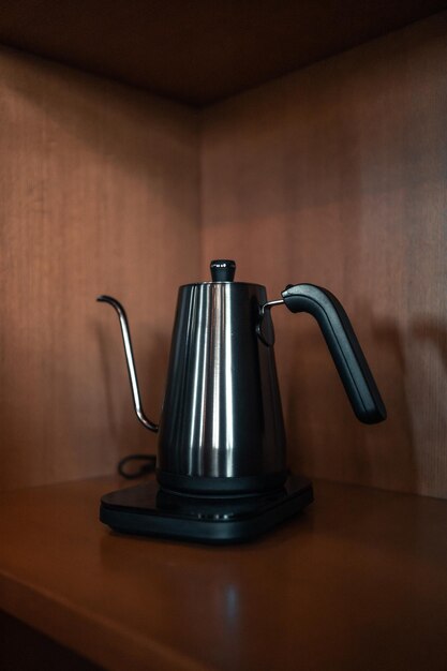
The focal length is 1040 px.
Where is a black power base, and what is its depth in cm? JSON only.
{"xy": [203, 512], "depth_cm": 97.4}
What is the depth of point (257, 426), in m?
1.019
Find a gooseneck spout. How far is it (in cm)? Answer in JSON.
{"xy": [130, 360], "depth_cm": 111.7}
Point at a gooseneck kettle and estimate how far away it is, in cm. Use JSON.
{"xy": [237, 384], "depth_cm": 101.5}
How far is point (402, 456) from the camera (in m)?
1.154
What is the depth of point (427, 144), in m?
1.132
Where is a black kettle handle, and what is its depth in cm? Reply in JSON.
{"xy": [340, 347], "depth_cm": 98.4}
